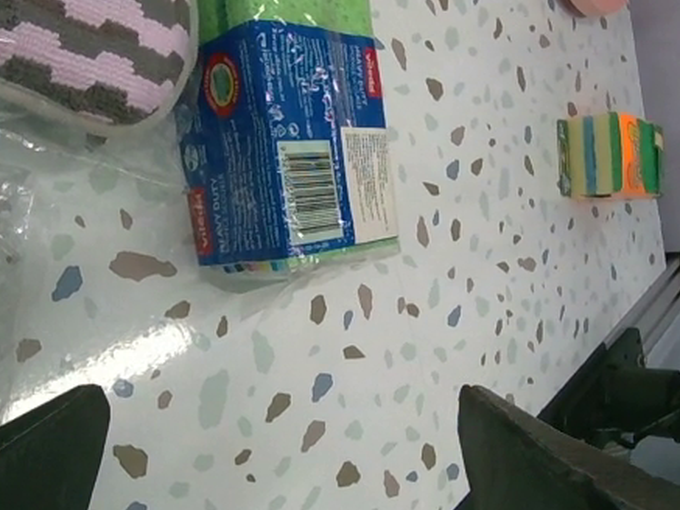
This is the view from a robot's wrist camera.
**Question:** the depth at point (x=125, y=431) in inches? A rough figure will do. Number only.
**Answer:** 10

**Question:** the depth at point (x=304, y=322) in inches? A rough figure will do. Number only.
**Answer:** 13

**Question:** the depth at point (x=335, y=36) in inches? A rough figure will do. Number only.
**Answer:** 10

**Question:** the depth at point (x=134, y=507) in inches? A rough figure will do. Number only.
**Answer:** 10

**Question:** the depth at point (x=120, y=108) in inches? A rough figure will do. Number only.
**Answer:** 8

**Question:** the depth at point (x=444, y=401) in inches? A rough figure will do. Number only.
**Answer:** 16

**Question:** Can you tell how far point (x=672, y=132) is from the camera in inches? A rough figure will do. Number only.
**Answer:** 30

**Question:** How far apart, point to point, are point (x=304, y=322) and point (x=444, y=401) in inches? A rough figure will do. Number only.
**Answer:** 6

